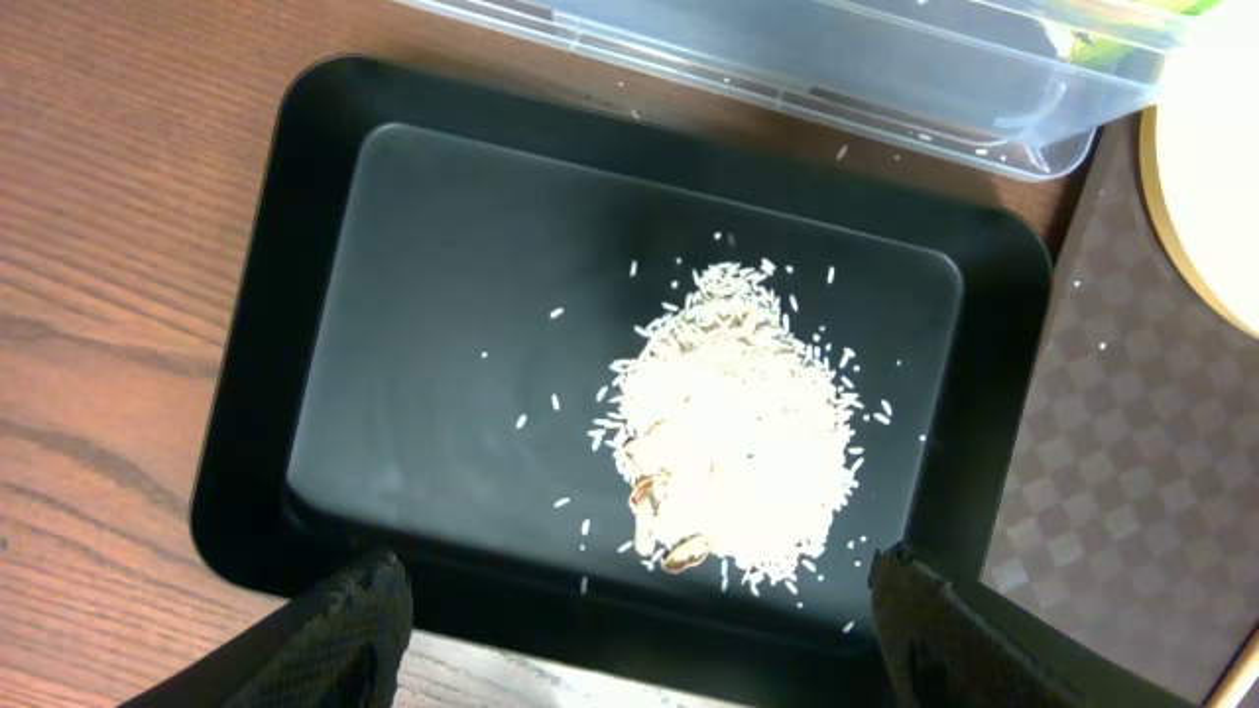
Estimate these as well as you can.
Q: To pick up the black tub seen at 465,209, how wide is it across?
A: 19.1 cm
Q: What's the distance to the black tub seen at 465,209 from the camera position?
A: 25.2 cm
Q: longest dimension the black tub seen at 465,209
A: 27.3 cm
